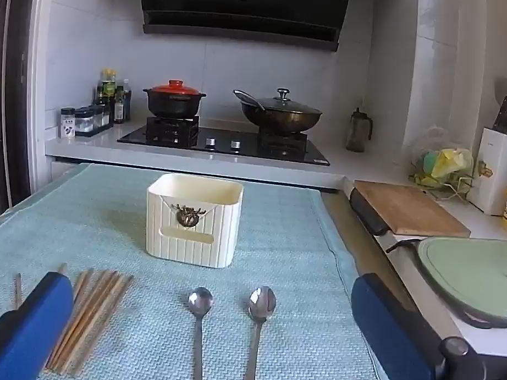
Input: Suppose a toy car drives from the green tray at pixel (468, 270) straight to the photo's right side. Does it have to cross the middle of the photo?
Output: no
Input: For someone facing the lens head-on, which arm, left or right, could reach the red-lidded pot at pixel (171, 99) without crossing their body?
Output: right
